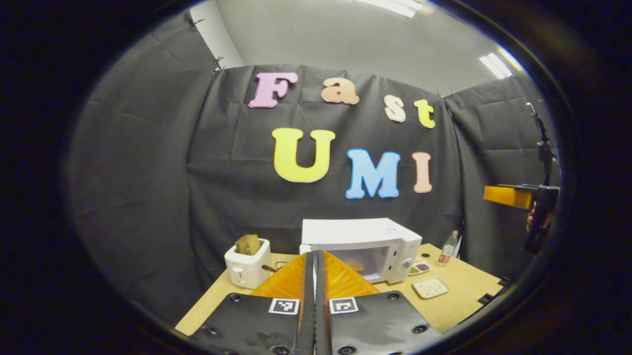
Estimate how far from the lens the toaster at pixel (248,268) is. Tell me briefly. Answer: 17.2 inches.
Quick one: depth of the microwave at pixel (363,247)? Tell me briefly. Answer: It's 19.0 inches away.
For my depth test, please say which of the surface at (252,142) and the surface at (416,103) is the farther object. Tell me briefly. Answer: The surface at (416,103) is further.
